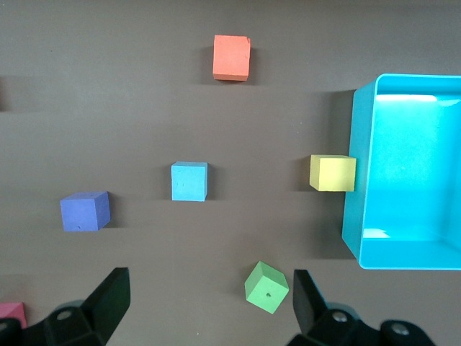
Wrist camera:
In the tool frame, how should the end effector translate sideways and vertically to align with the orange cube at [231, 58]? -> Aligning the claw with the orange cube at [231, 58] in the gripper's frame takes 13 mm right and 215 mm up.
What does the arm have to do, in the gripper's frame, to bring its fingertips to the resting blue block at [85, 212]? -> The hand-frame displacement from the fingertips to the resting blue block at [85, 212] is 250 mm left, 47 mm down and 333 mm forward.
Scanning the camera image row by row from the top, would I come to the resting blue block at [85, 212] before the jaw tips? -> Yes.
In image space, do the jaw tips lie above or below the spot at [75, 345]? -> In the camera image, the jaw tips are above the spot at [75, 345].
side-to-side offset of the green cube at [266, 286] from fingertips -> Laterally, the green cube at [266, 286] lies away from the gripper tips by 80 mm right.
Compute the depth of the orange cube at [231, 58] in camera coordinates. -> The camera depth at the orange cube at [231, 58] is 456 mm.
